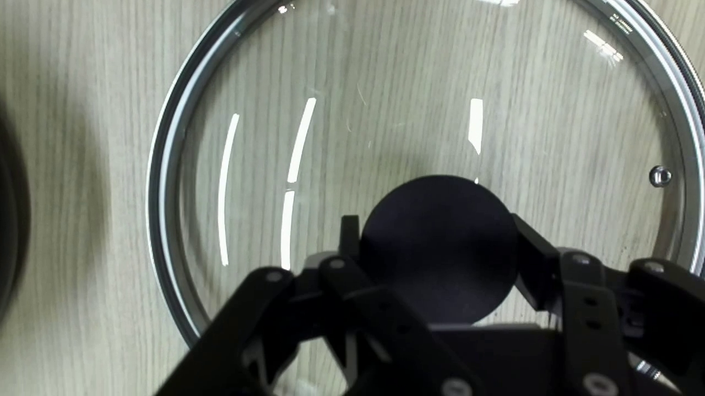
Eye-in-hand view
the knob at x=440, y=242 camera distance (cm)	14.2
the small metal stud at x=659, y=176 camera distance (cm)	20.3
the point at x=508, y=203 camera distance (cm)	21.1
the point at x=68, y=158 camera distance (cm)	21.5
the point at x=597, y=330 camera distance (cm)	8.8
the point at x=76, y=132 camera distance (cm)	21.3
